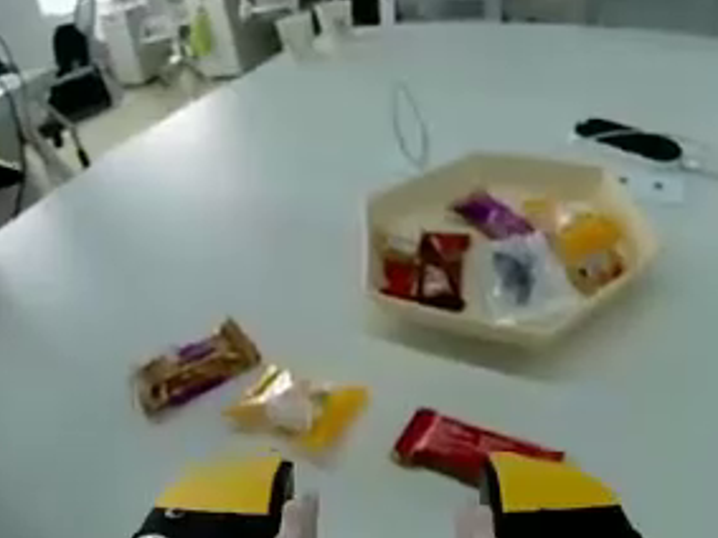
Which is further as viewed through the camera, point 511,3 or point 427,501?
point 511,3

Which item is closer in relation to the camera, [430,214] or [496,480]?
[496,480]

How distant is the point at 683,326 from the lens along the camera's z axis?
294 mm

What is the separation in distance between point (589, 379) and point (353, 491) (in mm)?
145

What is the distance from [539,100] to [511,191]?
0.248m

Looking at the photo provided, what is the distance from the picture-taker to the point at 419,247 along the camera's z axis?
38.9cm

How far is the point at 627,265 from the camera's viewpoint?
333 millimetres

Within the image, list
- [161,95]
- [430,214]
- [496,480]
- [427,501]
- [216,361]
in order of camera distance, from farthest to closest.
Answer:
[161,95], [430,214], [216,361], [427,501], [496,480]

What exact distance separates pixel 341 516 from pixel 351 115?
529 mm

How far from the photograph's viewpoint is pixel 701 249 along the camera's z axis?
344mm

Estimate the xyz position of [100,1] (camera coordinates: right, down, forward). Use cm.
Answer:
(-256.3, -250.4, 429.8)

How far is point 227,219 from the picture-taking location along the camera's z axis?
0.508 meters

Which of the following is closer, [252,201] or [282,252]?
[282,252]

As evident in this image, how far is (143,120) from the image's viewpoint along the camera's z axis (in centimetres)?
350.1

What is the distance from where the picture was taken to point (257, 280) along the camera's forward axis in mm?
421

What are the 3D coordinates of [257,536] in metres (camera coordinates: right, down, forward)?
(-0.016, 0.043, 0.077)

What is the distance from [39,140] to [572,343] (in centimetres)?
225.0

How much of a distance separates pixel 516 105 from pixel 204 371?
1.591 ft

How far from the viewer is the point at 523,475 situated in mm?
98

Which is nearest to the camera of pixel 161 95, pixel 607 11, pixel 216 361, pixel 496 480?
pixel 496 480

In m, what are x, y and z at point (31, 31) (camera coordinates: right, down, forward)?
(-3.036, -2.049, 3.885)

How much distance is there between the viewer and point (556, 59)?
2.396 feet

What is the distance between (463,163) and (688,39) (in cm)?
65.8
